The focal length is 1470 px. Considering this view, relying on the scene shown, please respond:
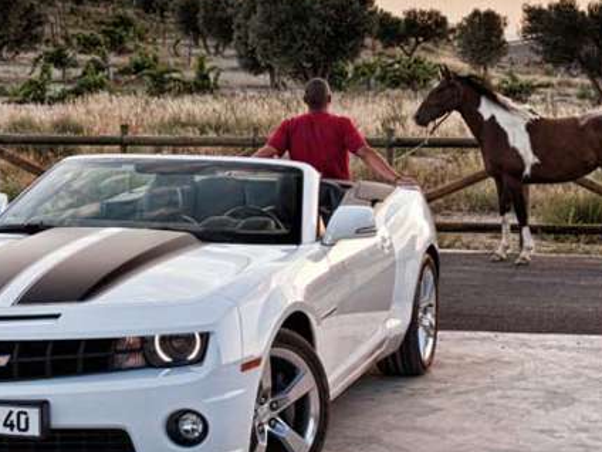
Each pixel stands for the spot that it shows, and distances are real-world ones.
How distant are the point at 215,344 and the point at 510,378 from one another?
3.87 metres

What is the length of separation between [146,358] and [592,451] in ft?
8.78

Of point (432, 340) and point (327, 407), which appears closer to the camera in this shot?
point (327, 407)

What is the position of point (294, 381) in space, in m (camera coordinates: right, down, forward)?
(-0.03, 0.69, 6.49)

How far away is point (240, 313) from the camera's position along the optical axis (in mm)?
6015

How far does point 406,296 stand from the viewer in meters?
8.70

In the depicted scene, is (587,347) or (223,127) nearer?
(587,347)

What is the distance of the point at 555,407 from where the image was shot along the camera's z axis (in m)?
8.42

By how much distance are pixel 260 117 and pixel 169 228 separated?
22970 millimetres

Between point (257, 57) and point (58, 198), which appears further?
point (257, 57)

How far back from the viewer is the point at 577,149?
15946mm

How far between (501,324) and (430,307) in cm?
229

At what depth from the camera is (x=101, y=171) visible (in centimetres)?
790

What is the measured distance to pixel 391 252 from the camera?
8365 mm

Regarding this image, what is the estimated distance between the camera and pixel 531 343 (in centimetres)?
1069

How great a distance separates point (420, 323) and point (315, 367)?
9.55 feet

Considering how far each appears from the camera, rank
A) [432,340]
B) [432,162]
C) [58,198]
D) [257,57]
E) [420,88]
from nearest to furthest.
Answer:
[58,198] → [432,340] → [432,162] → [420,88] → [257,57]

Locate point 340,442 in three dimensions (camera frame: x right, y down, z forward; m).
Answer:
(0.20, 1.11, 7.51)

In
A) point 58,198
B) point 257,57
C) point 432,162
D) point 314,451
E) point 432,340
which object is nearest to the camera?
point 314,451

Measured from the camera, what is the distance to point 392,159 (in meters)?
18.2

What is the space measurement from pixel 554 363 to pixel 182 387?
15.3 feet

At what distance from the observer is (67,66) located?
253ft

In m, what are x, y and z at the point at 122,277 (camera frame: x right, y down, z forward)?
(-0.75, 0.22, 6.20)
